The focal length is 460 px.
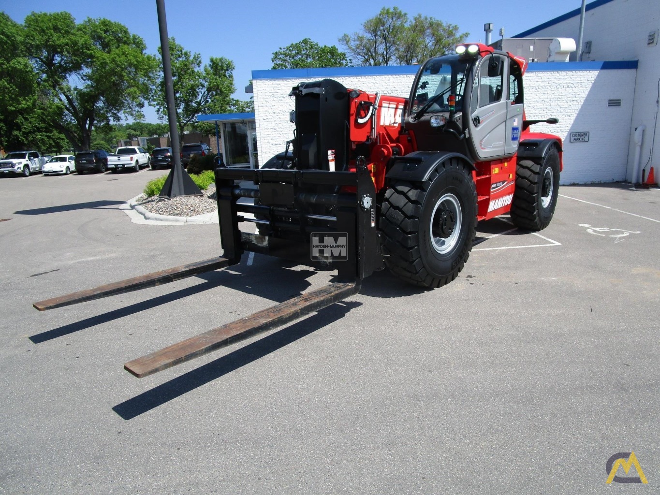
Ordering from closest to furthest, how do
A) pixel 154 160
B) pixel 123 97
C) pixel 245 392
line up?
1. pixel 245 392
2. pixel 154 160
3. pixel 123 97

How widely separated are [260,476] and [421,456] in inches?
38.8

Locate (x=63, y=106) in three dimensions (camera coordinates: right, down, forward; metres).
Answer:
(-23.95, -12.65, 40.88)

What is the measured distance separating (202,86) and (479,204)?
39944mm

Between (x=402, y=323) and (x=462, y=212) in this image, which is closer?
(x=402, y=323)

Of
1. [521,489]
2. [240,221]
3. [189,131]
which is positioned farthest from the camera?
[189,131]

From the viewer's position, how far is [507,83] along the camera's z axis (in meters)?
6.83

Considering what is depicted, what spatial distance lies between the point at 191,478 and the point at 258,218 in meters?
3.79

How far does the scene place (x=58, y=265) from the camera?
7.63 metres

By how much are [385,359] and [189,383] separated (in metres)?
1.68

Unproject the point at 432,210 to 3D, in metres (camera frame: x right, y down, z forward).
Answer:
(1.20, -0.44, 5.33)

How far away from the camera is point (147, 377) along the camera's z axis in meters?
3.92

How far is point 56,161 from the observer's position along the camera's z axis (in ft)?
109

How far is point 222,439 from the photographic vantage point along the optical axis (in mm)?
3041

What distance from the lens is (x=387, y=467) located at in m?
2.74

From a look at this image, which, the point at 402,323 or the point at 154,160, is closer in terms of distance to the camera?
the point at 402,323

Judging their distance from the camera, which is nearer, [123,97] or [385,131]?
[385,131]

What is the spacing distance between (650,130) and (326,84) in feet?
45.2

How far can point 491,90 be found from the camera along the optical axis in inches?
258

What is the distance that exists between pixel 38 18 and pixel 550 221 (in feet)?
158

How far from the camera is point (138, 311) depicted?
5.36 meters

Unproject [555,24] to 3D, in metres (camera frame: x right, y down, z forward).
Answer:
(9.77, -9.67, 19.75)

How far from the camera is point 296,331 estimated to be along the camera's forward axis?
4.68 m
